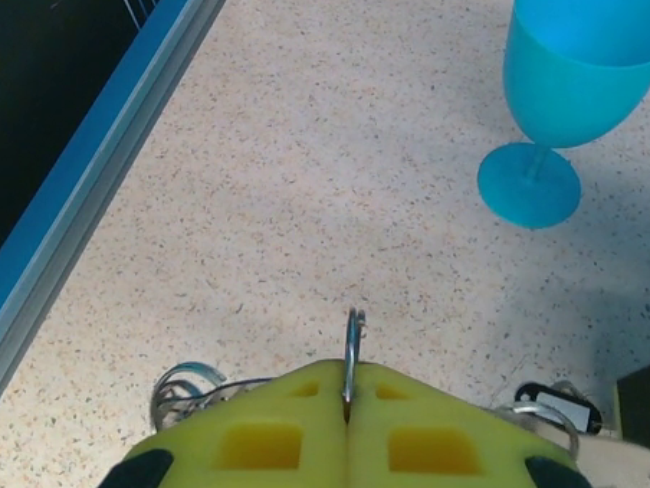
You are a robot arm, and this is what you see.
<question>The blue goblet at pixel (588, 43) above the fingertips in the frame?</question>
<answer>Yes.</answer>
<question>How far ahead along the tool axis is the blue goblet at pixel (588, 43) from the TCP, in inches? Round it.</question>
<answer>10 in forward.</answer>
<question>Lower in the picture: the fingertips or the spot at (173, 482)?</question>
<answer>The spot at (173, 482) is lower in the picture.</answer>
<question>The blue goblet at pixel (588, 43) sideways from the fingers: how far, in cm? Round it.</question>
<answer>Looks like 14 cm right.</answer>
